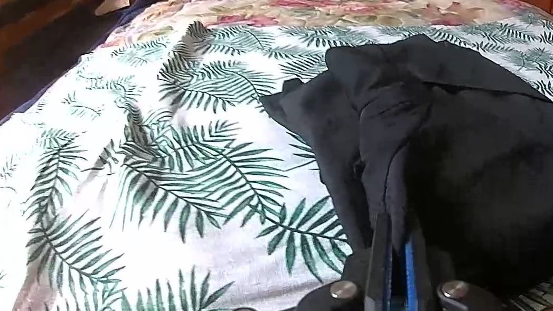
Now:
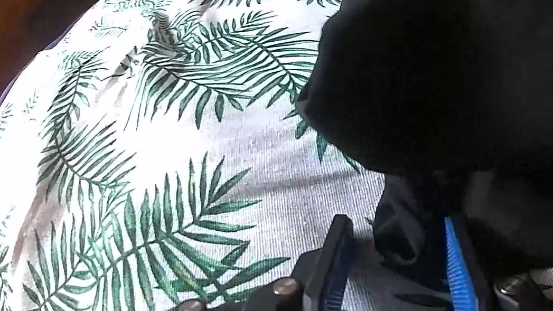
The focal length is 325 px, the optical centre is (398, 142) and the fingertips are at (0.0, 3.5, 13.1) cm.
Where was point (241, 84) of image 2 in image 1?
[215, 200]
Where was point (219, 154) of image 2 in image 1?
[206, 268]
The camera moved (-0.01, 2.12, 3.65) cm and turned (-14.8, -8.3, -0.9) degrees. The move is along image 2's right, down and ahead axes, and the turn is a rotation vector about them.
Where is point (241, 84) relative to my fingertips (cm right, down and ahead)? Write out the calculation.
In image 1: (215, 200)
Lens distortion: too large to triangulate
Estimated depth ≈ 18.5 cm
Right of the camera ≈ -9.9 cm
Down from the camera ≈ -3.6 cm
From the fingertips = (right, down, depth) − fingertips = (-9.9, -3.6, 18.5) − (0.0, 3.5, 13.1) = (-9.9, -7.1, 5.4) cm
Would the fingertips close on that exact spot? no
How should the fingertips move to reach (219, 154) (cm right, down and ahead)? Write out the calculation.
In image 1: (206, 268)
Lens distortion: too large to triangulate
Estimated depth ≈ 13.9 cm
Right of the camera ≈ -8.6 cm
Down from the camera ≈ 0.6 cm
From the fingertips = (right, down, depth) − fingertips = (-8.6, 0.6, 13.9) − (0.0, 3.5, 13.1) = (-8.6, -2.9, 0.8) cm
Would the fingertips close on that exact spot? no
